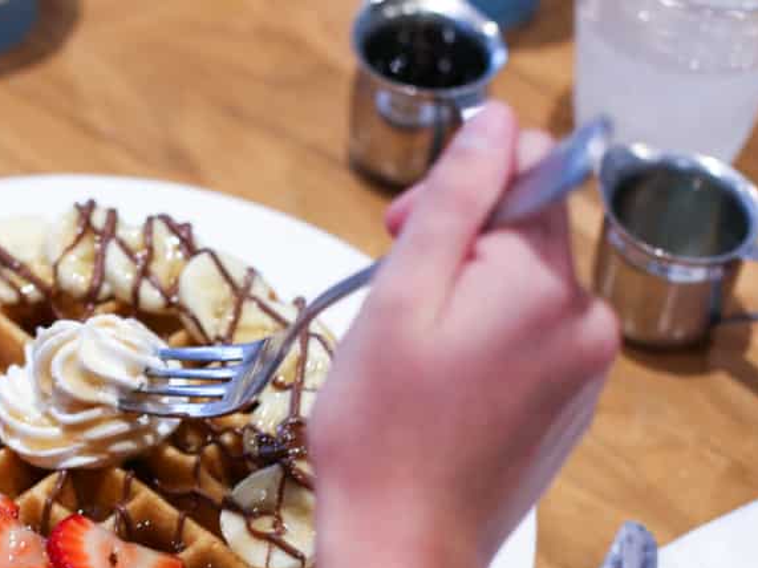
* **the silver fork at (267,355) depth:** 628 mm
* **d(the silver fork at (267,355), the belgian waffle at (114,495)):** 74 mm
* **the surface at (386,27) or the belgian waffle at (114,495) farther away:** the surface at (386,27)
